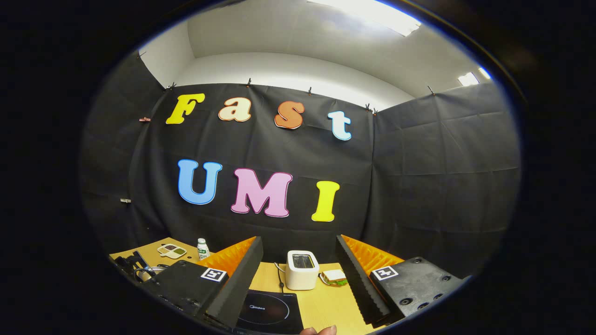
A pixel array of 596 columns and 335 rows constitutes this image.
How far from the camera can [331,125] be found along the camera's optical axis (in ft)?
3.490

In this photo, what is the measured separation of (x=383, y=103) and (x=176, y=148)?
93.43 inches

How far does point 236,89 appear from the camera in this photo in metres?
0.957

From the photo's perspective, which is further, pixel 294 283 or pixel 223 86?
pixel 223 86

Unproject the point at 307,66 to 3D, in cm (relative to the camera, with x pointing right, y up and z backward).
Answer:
(10.6, 144.8, -140.7)

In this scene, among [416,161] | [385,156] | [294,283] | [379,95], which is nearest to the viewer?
[294,283]

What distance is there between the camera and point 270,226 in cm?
87.2

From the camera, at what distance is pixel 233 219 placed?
83.9 cm

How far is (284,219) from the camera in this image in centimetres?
89.5

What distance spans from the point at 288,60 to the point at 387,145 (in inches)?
62.44

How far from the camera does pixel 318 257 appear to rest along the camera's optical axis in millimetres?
895

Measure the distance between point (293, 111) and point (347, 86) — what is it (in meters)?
1.063

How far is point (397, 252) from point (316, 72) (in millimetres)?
2128

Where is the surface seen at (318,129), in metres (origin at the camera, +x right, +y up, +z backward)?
(0.141, 0.342, -1.040)

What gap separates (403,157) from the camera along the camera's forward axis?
33.42 inches

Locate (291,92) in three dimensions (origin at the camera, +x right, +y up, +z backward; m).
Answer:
(-0.059, 0.727, -1.069)

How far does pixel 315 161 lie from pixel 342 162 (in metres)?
0.204

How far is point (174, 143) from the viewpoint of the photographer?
2.501ft

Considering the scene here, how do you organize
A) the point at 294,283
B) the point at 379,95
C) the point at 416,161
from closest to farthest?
1. the point at 294,283
2. the point at 416,161
3. the point at 379,95

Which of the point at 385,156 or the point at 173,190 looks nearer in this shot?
the point at 173,190

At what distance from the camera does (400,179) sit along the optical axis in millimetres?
838

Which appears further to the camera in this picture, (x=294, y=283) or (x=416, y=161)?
(x=416, y=161)

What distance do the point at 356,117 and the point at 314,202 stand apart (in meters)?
0.860
